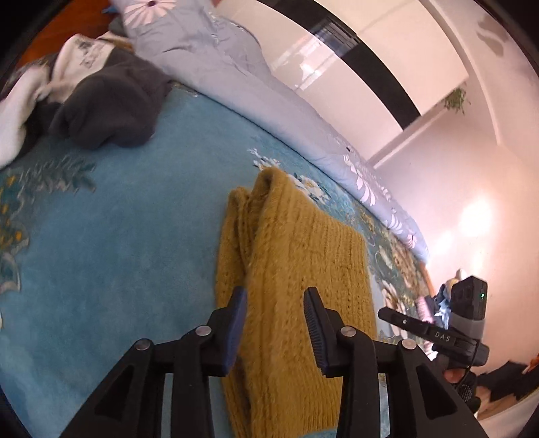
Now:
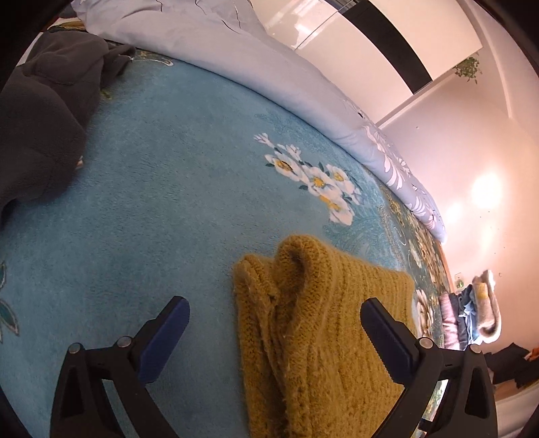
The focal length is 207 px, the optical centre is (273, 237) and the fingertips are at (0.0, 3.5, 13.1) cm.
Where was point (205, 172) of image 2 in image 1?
[216, 159]
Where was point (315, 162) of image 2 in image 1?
[291, 172]
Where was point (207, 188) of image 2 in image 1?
[215, 166]
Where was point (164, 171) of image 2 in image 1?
[193, 153]
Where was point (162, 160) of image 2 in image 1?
[193, 148]
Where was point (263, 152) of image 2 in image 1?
[252, 158]
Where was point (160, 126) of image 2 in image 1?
[192, 132]
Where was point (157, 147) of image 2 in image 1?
[190, 142]
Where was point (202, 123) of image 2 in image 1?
[215, 135]
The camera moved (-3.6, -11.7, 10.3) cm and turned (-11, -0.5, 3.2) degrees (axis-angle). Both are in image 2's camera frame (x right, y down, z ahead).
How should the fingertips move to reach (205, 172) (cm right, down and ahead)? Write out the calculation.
In image 1: (216, 159)
Lens distortion: too large to triangulate
Depth by eye ≈ 17.7 cm
Right of the camera ≈ -6.2 cm
Down from the camera ≈ -6.0 cm
Offset = (right, down, depth) - fingertips = (-6.2, -6.0, 17.7) - (0.0, 3.5, 13.1) = (-6.2, -9.5, 4.6) cm
Between the fingers? no
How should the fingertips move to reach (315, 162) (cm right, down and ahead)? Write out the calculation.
In image 1: (291, 172)
Lens distortion: small
Without the rotation = (291, 172) rotated by (11, 0.5, -3.2) degrees = (289, 124)
Shift in y = 124 - 162 = -38 px
Pixels from centre = 124 - 237 = -113 px
Depth = (focal length · move down - pixels from centre · move ahead) / shift = (207 · (-11.7) - (-113) · 10.3) / (-38) = (-2421.9 - (-1163.9)) / (-38) = -1258 / (-38) = 33.1 cm
Right of the camera ≈ 7.2 cm
Down from the camera ≈ -12.7 cm
Offset = (right, down, depth) - fingertips = (7.2, -12.7, 33.1) - (0.0, 3.5, 13.1) = (7.2, -16.2, 20.0) cm
Between the fingers? no
